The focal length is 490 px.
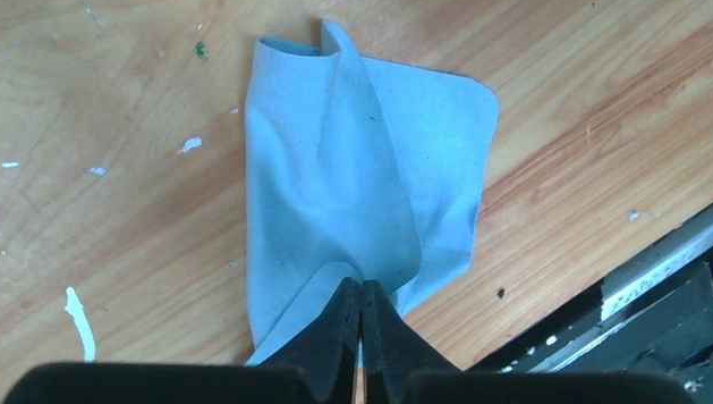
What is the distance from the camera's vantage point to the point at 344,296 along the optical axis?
0.123 m

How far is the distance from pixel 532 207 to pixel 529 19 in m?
0.063

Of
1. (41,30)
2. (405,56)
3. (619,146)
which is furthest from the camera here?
(619,146)

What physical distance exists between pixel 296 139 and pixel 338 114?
14 mm

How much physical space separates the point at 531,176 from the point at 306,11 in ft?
0.304

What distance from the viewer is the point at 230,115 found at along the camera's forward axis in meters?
0.139

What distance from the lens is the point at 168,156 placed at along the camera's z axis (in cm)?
13.9

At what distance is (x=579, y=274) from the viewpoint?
19.3 cm

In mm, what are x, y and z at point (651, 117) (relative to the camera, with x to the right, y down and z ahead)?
(105, -30, 173)

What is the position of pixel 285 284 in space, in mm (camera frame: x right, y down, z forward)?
(-23, 26, 156)

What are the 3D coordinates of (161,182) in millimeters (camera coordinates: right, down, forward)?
(-56, -6, 142)

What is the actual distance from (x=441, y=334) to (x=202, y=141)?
0.373 ft

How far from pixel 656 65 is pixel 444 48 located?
0.256ft

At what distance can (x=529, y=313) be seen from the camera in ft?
0.639

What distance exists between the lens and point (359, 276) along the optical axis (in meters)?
0.157

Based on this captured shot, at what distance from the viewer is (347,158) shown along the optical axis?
146mm

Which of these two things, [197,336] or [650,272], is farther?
[650,272]

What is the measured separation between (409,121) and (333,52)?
3.3cm

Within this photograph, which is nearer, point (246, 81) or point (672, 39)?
point (246, 81)

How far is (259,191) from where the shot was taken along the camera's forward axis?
0.469ft

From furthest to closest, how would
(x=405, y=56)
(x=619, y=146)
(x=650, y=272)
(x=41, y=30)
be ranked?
1. (x=650, y=272)
2. (x=619, y=146)
3. (x=405, y=56)
4. (x=41, y=30)

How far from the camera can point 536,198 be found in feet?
0.571

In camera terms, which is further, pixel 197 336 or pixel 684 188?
pixel 684 188
